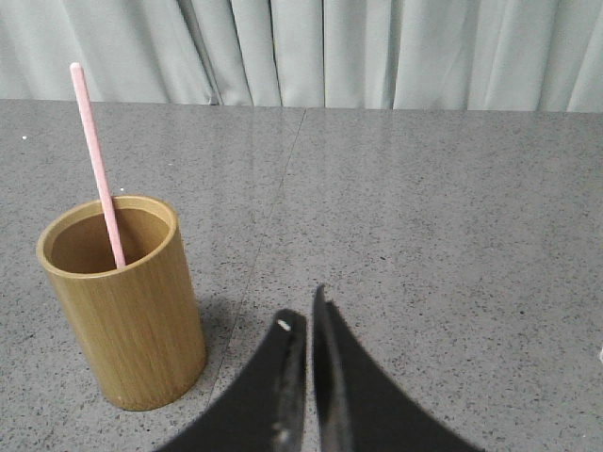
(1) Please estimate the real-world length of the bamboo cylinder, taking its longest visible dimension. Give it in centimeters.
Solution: 15.0 cm.
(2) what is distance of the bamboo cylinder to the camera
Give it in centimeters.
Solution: 27.6 cm.
